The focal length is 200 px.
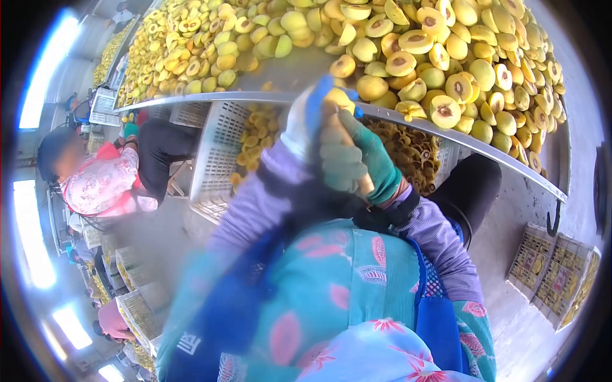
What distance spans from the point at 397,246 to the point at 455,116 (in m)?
0.243

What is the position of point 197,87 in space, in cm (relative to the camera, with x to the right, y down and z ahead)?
(-33.8, -31.0, 44.6)

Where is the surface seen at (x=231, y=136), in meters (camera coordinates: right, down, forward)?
(-0.361, -0.249, 0.799)

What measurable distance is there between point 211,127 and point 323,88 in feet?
1.985

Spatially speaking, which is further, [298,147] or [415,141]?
[415,141]

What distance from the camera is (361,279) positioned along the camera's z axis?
204 millimetres

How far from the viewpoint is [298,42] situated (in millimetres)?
376

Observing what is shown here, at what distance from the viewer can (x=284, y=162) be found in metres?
0.259

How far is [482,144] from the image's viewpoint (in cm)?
27.4

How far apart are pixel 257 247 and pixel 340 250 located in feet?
0.370

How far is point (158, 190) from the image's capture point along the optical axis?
2.279 feet

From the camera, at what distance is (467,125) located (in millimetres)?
272

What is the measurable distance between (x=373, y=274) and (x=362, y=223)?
274mm

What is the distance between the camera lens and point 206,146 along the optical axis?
681 mm

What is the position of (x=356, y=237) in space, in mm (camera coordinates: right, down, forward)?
(60, 61, 254)

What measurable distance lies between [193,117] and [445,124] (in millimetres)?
1107

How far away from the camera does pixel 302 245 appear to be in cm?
25.4

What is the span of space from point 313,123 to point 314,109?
0.019 m

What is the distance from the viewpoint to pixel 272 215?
0.296m
